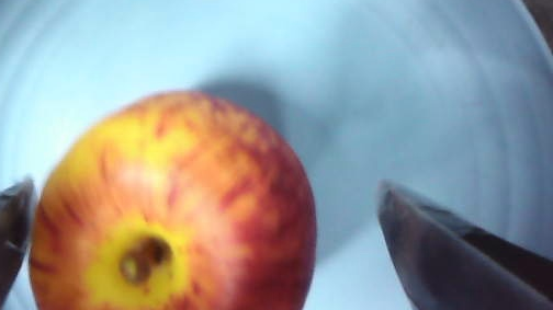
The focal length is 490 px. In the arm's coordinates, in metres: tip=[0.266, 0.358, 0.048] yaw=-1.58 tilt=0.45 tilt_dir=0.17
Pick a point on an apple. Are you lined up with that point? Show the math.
Apple: at (176, 219)
Spot straight below the gripper: (210, 193)
Offset right in the image ≈ -0.004 m
Offset up in the image ≈ -0.001 m
Image right, in the arm's axes = (cos(yaw), sin(yaw)) = (cos(-1.58), sin(-1.58)) = (-0.009, -1.000)
Image up, in the arm's axes = (-sin(yaw), cos(yaw)) = (1.000, -0.009)
Move = offset right × image right + offset up × image up = -0.004 × (-0.009, -1.000) + (-0.001) × (1.000, -0.009) = (-0.001, 0.004) m
Target = tip + move = (0.266, 0.358) + (-0.001, 0.004) = (0.265, 0.362) m
Length of the move = √((-0.001)² + 0.004²) = 0.004 m
Lined up (within 0.02 m)? 0.004 < 0.02, so yes
